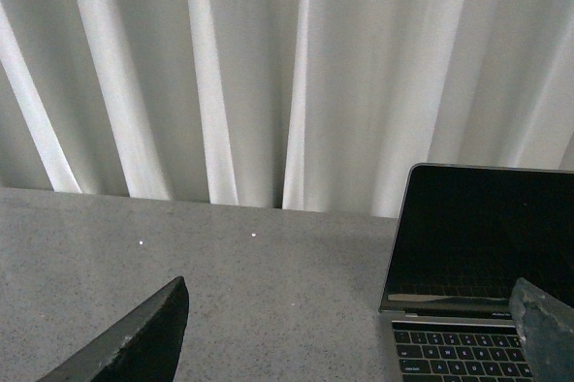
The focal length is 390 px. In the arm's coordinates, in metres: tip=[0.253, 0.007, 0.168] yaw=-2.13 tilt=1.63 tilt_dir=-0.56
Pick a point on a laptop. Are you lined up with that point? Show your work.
Laptop: at (465, 361)
Where the gripper would land if lowered straight down: below the image
Offset right in the image ~ 0.169 m
Offset up in the image ~ 0.217 m
Image right, in the arm's axes = (cos(yaw), sin(yaw)) = (cos(-2.13), sin(-2.13)) = (-0.531, -0.848)
Image up, in the arm's axes = (-sin(yaw), cos(yaw)) = (0.848, -0.531)
Move = offset right * image right + offset up * image up = 0.169 * (-0.531, -0.848) + 0.217 * (0.848, -0.531) = (0.094, -0.259) m
Target = tip + move = (0.253, 0.007) + (0.094, -0.259) = (0.347, -0.252) m
Distance to move = sqrt(0.094**2 + (-0.259)**2) = 0.276 m
Lined up (within 0.02 m)? 0.276 >= 0.02, so no
